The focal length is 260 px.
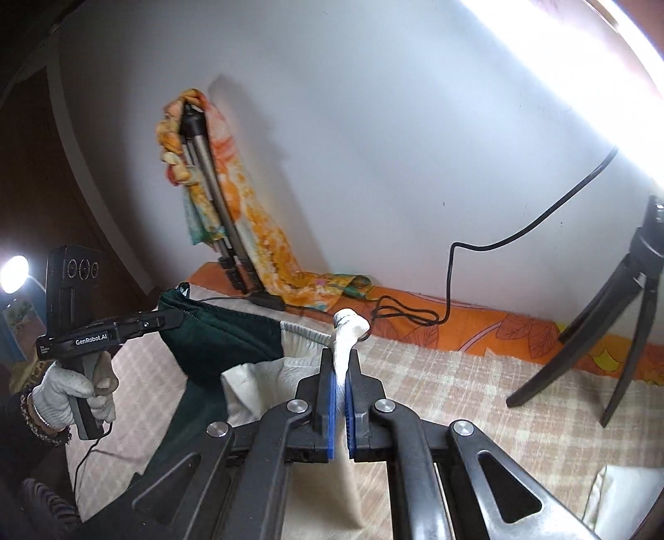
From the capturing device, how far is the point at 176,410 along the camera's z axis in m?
0.259

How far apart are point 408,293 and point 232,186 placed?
254mm

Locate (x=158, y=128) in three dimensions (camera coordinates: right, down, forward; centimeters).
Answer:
(-21.4, -19.2, 20.9)

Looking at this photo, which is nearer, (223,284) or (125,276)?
(223,284)

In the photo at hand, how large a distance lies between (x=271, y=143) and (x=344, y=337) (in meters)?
0.232

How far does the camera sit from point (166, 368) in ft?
1.074

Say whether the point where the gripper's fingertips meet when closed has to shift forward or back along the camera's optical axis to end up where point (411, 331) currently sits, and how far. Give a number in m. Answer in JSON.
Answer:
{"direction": "forward", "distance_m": 0.144}

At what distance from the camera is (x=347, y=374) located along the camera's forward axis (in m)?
0.101

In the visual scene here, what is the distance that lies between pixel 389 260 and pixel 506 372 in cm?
17.6

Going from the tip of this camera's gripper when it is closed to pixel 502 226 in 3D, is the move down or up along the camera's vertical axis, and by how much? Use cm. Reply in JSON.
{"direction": "up", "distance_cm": 8.8}

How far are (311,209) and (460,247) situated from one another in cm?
17.1

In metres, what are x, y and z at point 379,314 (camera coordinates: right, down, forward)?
(0.052, 0.032, 0.301)

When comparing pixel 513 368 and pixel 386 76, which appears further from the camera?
pixel 513 368

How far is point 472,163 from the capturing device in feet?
0.524

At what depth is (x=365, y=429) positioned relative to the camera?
70 millimetres

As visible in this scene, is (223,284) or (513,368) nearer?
(513,368)

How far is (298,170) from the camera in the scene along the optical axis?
0.256 metres

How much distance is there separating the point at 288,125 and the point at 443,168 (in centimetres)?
15.5

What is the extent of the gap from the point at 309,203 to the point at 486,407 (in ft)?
0.926

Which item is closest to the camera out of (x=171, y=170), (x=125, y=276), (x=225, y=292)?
(x=171, y=170)

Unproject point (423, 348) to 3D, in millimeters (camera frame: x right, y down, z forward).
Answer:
(92, 64, 252)

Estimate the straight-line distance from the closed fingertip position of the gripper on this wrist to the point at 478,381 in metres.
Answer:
0.162

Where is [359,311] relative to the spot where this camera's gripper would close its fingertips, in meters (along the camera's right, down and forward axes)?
(0.028, -0.007, 0.181)

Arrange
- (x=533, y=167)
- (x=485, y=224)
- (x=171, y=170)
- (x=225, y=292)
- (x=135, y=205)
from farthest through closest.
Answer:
(x=135, y=205)
(x=225, y=292)
(x=171, y=170)
(x=485, y=224)
(x=533, y=167)

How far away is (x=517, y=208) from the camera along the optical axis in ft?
0.528

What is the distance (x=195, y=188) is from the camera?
274 mm

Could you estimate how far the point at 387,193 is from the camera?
224mm
